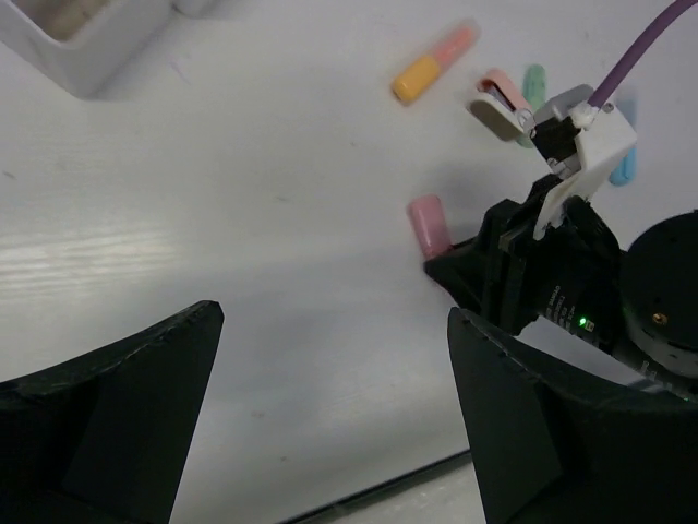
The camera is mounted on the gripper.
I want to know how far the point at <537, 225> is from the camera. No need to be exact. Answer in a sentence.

I'd estimate 25 centimeters.

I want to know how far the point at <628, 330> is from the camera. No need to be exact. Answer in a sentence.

I'd estimate 20 centimeters.

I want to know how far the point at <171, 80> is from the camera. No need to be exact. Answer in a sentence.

I'd estimate 29 centimeters.

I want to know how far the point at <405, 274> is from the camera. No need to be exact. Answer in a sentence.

I'd estimate 37 centimeters.

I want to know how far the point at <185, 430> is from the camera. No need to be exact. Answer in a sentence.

I'd estimate 12 centimeters.

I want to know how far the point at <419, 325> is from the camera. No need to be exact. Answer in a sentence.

I'd estimate 37 centimeters.

